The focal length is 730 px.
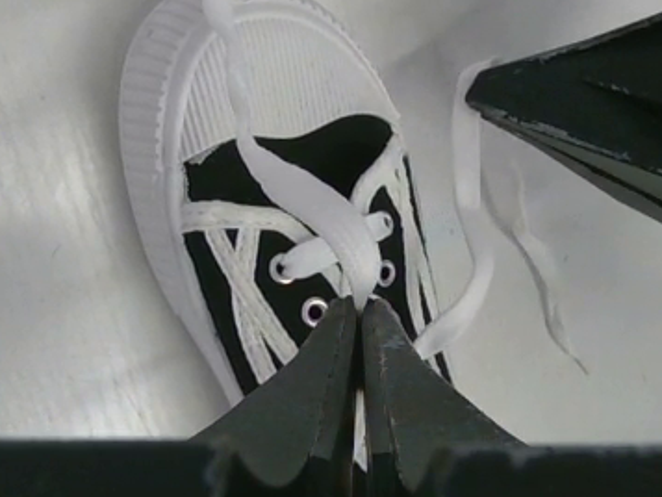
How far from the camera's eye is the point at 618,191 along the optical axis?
0.247m

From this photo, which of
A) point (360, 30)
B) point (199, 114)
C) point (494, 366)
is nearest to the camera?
point (199, 114)

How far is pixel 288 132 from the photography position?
215 millimetres

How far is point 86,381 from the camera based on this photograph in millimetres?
231

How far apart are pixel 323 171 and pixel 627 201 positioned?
11.1cm

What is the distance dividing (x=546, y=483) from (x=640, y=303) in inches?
15.30

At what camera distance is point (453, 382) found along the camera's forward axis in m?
0.315

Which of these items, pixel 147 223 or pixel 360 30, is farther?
pixel 360 30

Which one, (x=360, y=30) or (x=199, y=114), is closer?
(x=199, y=114)

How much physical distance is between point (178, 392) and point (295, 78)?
0.368 ft

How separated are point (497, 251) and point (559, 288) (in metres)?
0.048

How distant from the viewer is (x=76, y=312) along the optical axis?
22.7cm

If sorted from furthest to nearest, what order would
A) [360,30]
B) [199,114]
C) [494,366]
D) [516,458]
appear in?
[494,366]
[360,30]
[199,114]
[516,458]

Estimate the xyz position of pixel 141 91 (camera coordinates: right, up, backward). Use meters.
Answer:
(-0.054, 0.044, -0.207)

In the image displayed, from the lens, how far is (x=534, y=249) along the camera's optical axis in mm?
336

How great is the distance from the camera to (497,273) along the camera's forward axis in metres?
0.325

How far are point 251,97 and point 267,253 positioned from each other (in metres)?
0.045

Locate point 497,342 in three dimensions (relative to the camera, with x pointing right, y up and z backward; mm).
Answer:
(76, -43, -329)

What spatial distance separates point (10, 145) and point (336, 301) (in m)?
0.123

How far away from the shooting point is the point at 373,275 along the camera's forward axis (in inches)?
8.35

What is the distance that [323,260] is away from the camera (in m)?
0.210

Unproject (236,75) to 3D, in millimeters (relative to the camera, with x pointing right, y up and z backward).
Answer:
(-27, 49, -205)

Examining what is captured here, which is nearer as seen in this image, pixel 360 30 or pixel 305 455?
pixel 305 455
